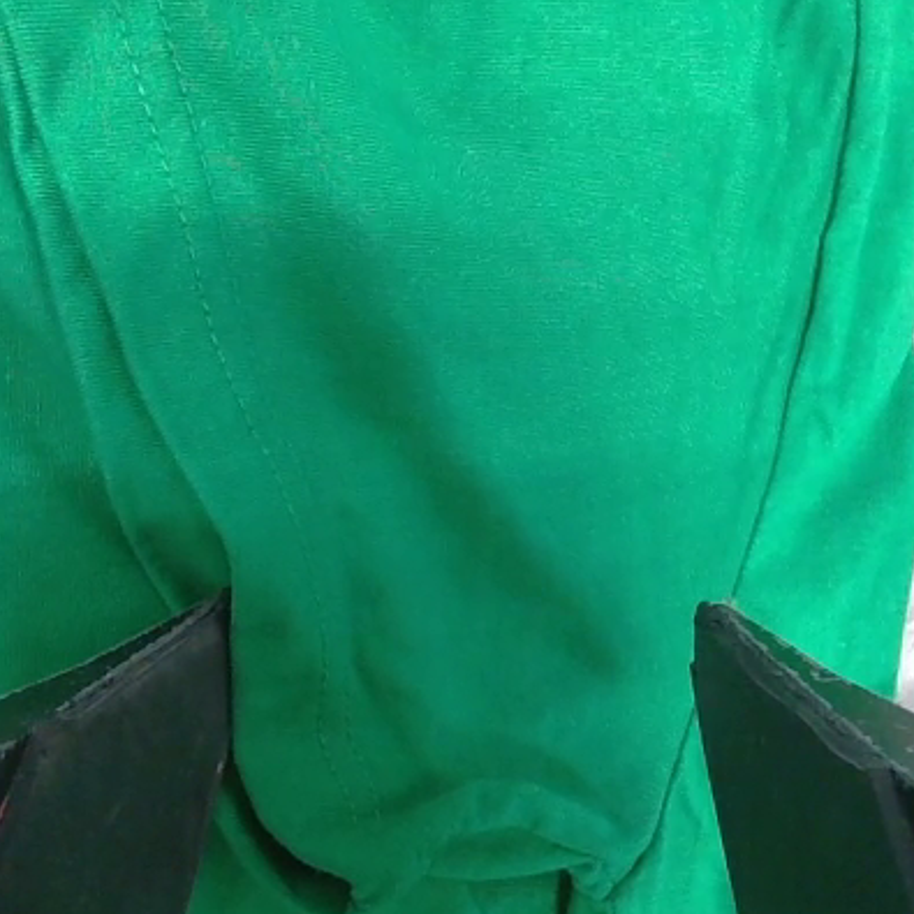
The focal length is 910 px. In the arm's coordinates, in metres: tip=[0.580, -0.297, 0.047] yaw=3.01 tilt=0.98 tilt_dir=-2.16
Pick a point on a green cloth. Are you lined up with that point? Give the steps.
Green cloth: pixel (445, 301)
Where the gripper would land, going straight down: (412, 603)
Gap right in the picture ≈ 0.004 m
Gap up in the picture ≈ 0.054 m
Picture right, in the arm's axes = (cos(yaw), sin(yaw)) = (cos(3.01), sin(3.01)) = (-0.991, 0.131)
Picture up, in the arm's axes = (-sin(yaw), cos(yaw)) = (-0.131, -0.991)
Move = gap right · picture right + gap up · picture up = 0.004 · (-0.991, 0.131) + 0.054 · (-0.131, -0.991) = (-0.011, -0.053) m
New position = tip + move = (0.580, -0.297) + (-0.011, -0.053) = (0.569, -0.350) m
Length of the move = √((-0.011)² + (-0.053)²) = 0.054 m
Lined up (within 0.02 m)? 0.054 ≥ 0.02, so no
